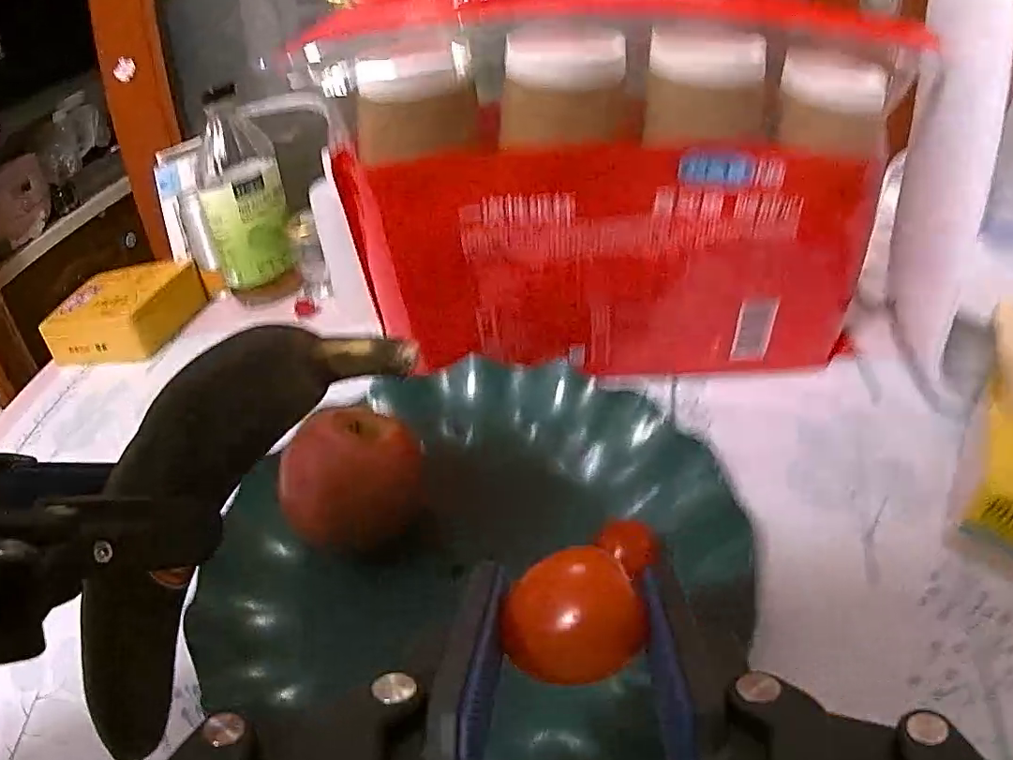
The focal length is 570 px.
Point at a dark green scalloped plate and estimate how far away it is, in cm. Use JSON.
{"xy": [665, 469], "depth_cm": 26.3}
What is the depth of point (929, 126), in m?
0.256
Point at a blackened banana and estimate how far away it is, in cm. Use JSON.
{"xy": [197, 460], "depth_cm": 11.9}
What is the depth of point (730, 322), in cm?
30.4
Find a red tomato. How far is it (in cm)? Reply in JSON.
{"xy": [572, 615], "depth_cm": 10.5}
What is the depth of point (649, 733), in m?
0.172
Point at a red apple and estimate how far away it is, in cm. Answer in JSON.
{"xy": [351, 484], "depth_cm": 21.2}
